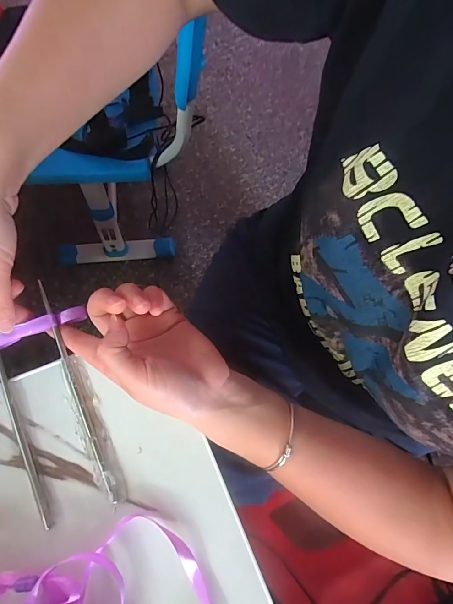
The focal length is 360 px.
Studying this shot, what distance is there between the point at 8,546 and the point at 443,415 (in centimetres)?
30.0

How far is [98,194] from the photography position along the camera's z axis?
0.783 meters

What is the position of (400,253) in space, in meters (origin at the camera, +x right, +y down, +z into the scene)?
(0.093, -0.025, 0.211)

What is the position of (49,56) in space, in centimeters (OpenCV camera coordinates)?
(-10.9, -14.7, 22.2)

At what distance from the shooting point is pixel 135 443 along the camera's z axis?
0.262 m

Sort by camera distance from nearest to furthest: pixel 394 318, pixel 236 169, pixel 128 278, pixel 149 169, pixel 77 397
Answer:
pixel 394 318, pixel 77 397, pixel 149 169, pixel 128 278, pixel 236 169

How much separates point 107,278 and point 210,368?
32.74 inches

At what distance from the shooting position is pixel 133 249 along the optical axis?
3.345 ft

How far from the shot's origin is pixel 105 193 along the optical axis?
0.794 meters

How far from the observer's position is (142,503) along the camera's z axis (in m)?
0.250

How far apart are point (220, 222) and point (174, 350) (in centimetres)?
90.3

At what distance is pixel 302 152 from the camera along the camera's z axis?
124.5 cm

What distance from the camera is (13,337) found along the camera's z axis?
0.865 feet

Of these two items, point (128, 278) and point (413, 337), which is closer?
point (413, 337)

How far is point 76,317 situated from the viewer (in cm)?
28.0

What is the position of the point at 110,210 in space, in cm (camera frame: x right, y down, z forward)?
(-27.3, -20.7, 83.3)

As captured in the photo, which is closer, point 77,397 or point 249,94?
point 77,397

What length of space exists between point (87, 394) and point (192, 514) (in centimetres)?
12.0

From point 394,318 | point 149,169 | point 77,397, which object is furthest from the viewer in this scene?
point 149,169

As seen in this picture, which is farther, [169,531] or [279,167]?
[279,167]

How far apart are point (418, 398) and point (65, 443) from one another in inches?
9.46

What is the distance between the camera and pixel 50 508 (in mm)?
241

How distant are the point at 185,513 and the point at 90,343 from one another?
145mm
